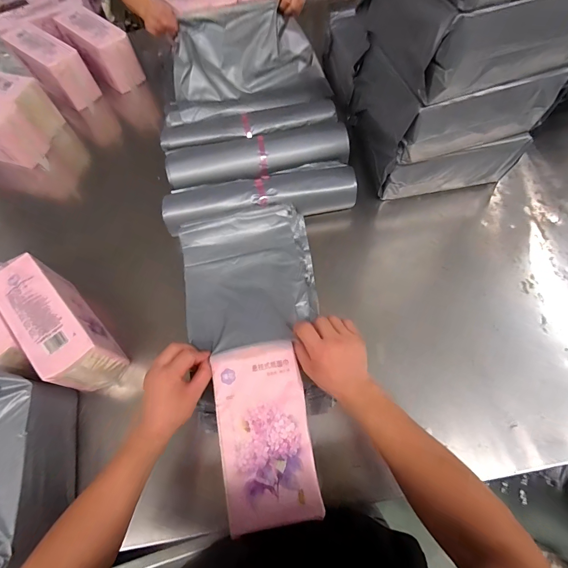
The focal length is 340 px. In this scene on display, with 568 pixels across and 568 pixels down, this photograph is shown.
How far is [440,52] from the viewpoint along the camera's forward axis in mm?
447

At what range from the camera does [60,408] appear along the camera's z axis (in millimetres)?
531

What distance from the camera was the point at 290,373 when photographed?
0.499m

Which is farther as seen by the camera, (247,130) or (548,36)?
(247,130)

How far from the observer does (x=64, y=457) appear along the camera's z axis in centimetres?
52.3

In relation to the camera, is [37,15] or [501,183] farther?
[37,15]

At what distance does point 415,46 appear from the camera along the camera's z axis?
488 millimetres

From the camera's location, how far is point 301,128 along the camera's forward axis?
0.775m

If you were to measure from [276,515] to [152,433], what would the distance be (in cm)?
19.9

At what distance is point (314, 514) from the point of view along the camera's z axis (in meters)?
0.453

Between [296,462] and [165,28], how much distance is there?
3.342 ft

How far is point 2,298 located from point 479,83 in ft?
2.748

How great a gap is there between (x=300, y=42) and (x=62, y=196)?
2.499ft

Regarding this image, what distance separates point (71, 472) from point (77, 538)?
203 mm

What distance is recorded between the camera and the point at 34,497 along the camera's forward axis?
17.95 inches

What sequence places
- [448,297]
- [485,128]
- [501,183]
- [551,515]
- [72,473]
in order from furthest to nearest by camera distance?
1. [551,515]
2. [448,297]
3. [501,183]
4. [485,128]
5. [72,473]

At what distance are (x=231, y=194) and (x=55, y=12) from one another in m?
0.855

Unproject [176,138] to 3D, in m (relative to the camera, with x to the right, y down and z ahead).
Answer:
(-0.253, -0.341, 0.783)

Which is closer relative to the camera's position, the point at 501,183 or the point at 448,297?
the point at 501,183

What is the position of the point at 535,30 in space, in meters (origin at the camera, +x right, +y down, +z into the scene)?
(0.343, -0.347, 0.463)

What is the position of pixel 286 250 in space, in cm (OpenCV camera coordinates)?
(0.4, -6.4, 64.9)

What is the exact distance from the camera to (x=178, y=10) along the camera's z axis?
82.4 centimetres

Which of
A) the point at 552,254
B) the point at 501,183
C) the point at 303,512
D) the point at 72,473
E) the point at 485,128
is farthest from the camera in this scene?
the point at 501,183
